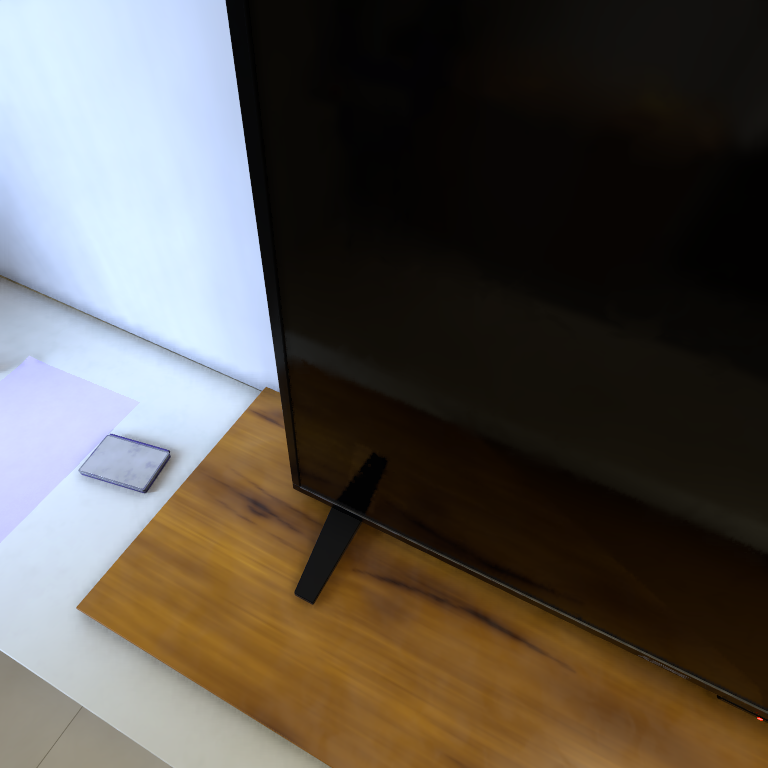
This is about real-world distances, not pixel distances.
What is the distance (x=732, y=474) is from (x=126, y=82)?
58.2cm

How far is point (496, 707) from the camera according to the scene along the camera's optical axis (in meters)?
0.45

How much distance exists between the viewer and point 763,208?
165 mm

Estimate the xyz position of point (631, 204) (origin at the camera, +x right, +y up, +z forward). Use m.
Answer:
(0.104, 0.075, 0.183)

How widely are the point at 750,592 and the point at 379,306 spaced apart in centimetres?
34.2

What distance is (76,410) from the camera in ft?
2.12

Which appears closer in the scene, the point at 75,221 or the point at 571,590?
the point at 571,590

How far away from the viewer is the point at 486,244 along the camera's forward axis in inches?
8.74

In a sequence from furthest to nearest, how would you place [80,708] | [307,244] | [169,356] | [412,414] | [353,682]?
[80,708]
[169,356]
[353,682]
[412,414]
[307,244]

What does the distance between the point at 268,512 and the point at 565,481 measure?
37.7cm

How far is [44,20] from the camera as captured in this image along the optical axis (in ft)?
1.32

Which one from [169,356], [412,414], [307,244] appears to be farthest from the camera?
[169,356]

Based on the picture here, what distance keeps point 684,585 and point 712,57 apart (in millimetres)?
362

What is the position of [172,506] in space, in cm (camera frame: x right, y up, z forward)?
(-26.6, -15.4, 54.9)

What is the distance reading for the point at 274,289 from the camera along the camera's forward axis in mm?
309

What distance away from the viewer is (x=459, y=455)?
1.168 ft

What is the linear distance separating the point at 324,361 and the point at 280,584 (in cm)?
30.3

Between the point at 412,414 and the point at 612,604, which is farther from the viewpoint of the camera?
the point at 612,604

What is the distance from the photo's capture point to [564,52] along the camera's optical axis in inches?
6.25

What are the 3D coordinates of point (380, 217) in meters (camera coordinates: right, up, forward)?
(-0.002, 0.090, 0.237)

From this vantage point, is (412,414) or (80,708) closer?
(412,414)

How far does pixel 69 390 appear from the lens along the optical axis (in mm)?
668

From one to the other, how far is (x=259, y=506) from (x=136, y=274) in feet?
1.23
